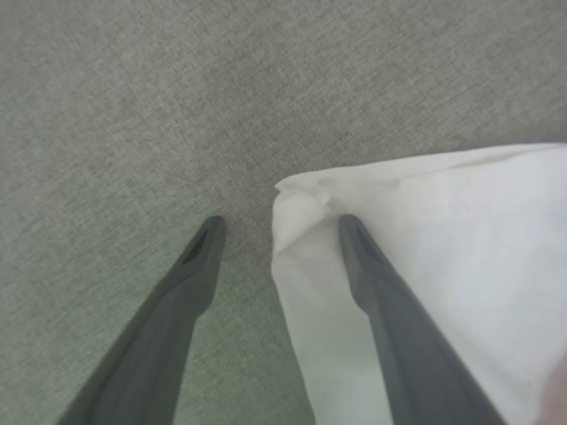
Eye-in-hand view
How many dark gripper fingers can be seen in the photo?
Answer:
Two gripper fingers can be seen.
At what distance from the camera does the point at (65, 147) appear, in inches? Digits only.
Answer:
4.2
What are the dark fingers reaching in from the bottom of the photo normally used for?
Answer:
They are normally used for grasping and holding objects.
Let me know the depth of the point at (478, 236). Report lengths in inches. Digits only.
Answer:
4.0
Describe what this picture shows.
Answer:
Two dark gripper fingers are positioned around the corner of a piece of white fabric-like material lying on a plain grey surface.
